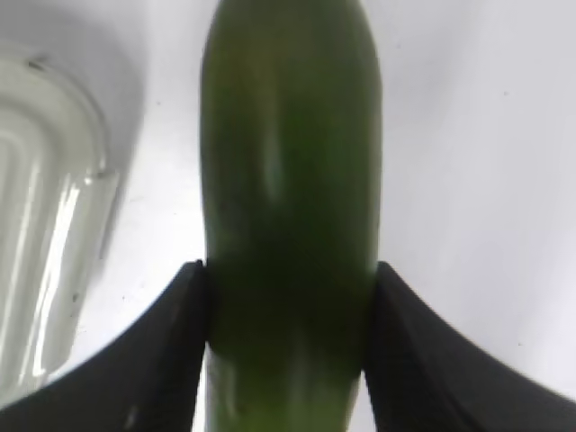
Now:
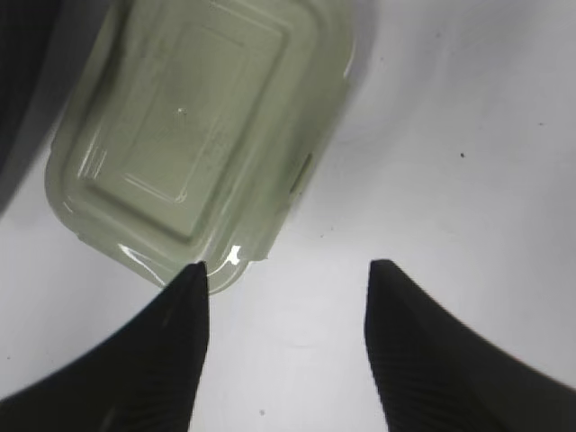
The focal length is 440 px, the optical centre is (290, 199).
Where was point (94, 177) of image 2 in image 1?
out of view
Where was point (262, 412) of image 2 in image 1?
out of view
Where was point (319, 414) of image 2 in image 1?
out of view
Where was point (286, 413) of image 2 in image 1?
out of view
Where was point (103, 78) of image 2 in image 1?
out of view
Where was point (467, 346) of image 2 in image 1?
on the gripper
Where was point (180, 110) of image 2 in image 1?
out of view
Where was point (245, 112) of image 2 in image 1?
out of view
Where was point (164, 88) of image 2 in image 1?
out of view
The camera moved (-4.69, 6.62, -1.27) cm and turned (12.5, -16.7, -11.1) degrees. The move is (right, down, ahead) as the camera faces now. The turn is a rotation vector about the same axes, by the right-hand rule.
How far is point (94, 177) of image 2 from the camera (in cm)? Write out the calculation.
In image 1: out of view, so can't triangulate
Estimated depth ≈ 19.3 cm
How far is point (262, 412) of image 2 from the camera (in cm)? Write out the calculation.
In image 1: out of view, so can't triangulate
Estimated depth ≈ 24.6 cm
